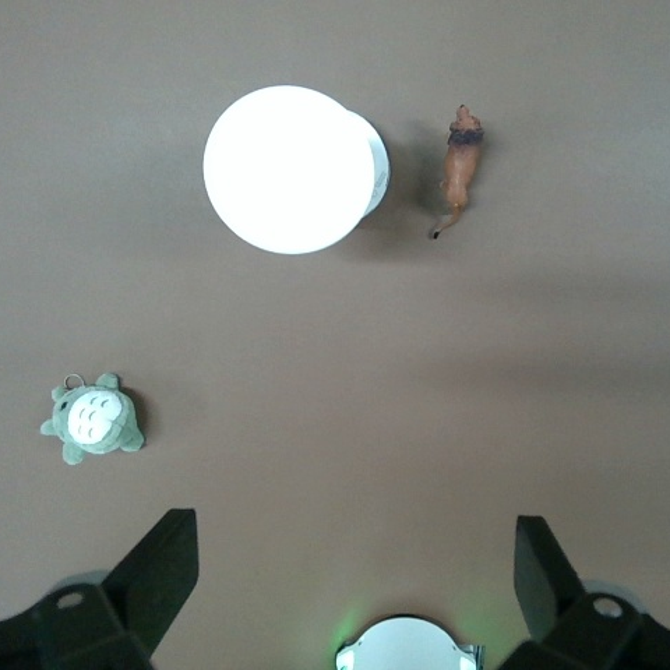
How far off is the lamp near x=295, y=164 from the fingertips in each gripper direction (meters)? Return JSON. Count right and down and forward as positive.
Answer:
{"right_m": -0.055, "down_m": -0.164, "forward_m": 0.217}
